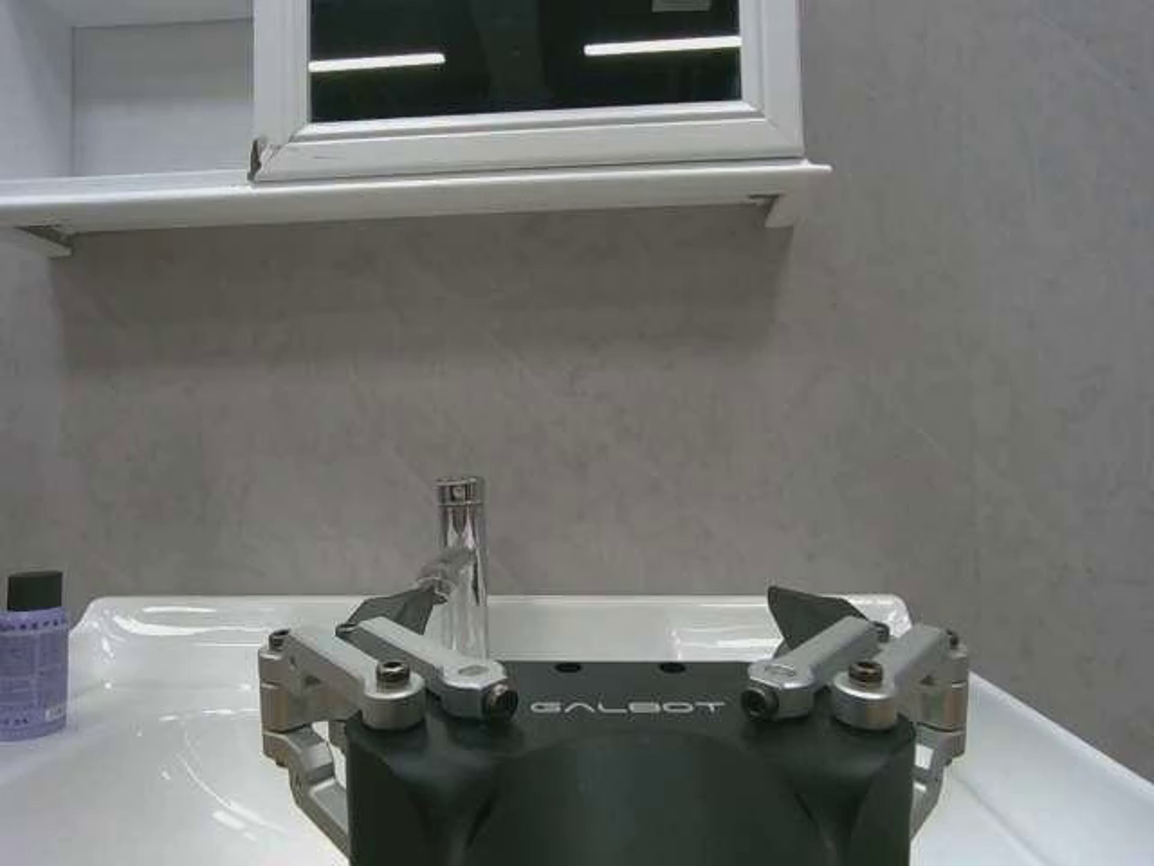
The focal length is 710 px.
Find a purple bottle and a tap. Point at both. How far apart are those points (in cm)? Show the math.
Purple bottle: pixel (33, 652), depth: about 52.3 cm
Tap: pixel (458, 560), depth: about 58.3 cm
Gap in the image plane: about 31.6 cm
Depth gap = 58.3 - 52.3 = 6.0 cm
Total distance = sqrt(gap in the image plane^2 + depth gap^2) = sqrt(31.6^2 + 6.0^2) = 32.2 cm
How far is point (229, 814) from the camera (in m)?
0.533
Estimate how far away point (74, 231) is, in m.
0.736
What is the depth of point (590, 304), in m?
0.704
